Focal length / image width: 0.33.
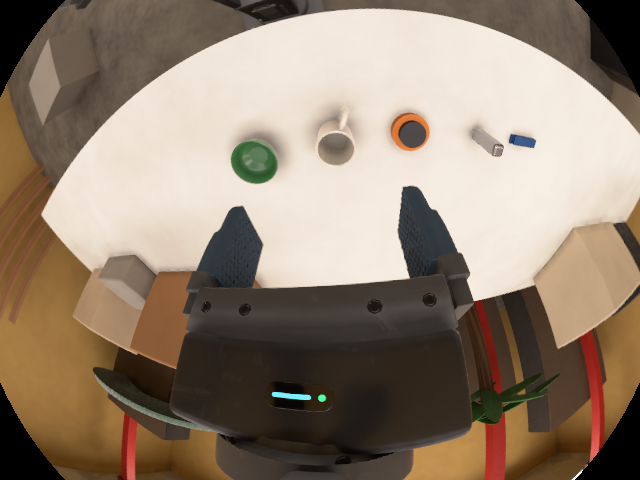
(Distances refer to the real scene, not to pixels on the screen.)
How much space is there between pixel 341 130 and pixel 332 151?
8.2 centimetres

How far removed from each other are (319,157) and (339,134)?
8.1 centimetres

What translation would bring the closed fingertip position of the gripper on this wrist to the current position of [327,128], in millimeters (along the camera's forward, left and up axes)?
(197, -10, 177)

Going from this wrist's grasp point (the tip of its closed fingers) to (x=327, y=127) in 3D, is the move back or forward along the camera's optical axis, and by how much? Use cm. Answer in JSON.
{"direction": "forward", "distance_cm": 20.1}

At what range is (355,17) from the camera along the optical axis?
0.674 ft

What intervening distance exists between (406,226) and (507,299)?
3613 mm

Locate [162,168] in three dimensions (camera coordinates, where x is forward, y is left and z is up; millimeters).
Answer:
(429, 418, 190)

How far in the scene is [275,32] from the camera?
0.752ft

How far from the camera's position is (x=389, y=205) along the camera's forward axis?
0.51 m

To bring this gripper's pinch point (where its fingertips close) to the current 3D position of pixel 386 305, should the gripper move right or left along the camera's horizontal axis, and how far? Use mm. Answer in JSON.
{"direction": "right", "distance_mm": 18}

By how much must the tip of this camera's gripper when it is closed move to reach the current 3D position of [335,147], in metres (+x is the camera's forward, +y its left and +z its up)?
(0.268, -0.029, 0.174)

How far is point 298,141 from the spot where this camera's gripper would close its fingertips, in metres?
0.33

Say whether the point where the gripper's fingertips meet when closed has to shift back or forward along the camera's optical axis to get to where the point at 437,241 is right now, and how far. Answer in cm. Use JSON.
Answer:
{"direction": "back", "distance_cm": 5.2}

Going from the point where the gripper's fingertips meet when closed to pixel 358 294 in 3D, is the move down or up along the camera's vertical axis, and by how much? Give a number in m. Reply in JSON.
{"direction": "down", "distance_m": 0.031}

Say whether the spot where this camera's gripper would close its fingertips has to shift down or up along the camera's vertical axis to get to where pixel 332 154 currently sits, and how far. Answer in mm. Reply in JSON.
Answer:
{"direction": "up", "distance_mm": 152}

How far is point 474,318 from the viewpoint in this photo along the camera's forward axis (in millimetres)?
1520

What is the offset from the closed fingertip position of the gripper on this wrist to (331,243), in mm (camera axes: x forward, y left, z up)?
(497, -32, -24)

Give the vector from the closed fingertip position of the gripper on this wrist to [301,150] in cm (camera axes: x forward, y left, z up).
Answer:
(28.2, 4.1, 17.3)

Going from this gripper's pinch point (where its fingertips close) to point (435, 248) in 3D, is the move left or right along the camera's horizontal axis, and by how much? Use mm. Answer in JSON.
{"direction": "right", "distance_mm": 45}

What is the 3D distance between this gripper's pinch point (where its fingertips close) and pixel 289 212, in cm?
42.4
